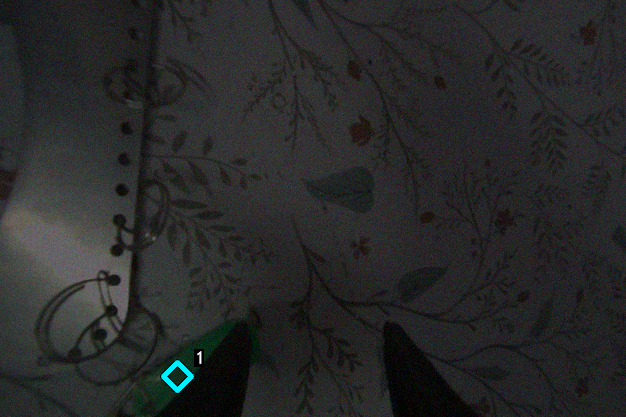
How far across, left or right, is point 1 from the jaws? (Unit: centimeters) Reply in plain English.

Close to 5.3 centimetres to the left.

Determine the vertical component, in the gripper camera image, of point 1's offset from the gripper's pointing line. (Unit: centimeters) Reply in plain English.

Estimate: 0.9 centimetres down.

